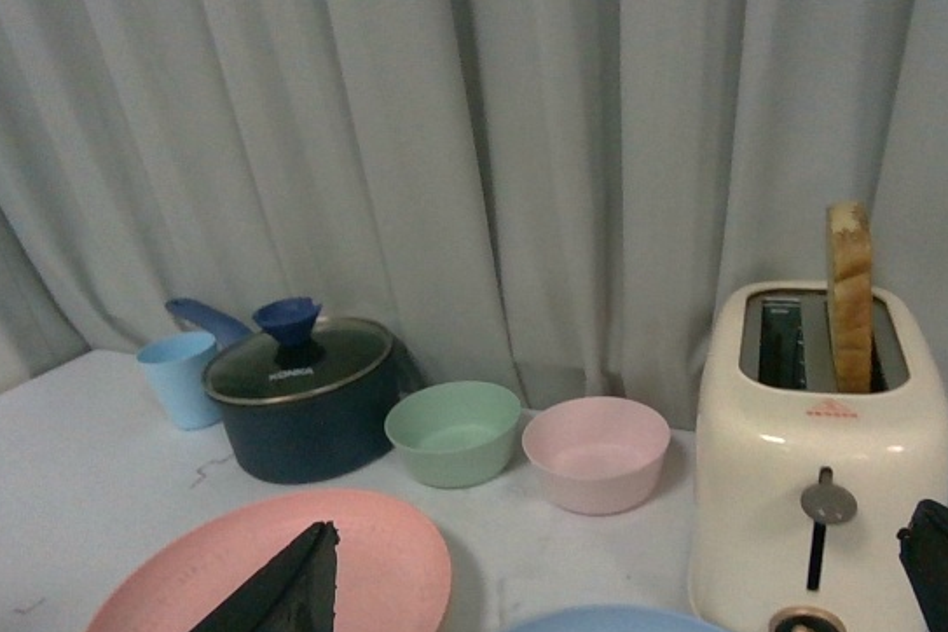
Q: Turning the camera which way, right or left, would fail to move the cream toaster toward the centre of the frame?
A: left
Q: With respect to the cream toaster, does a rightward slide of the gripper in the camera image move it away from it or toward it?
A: toward it
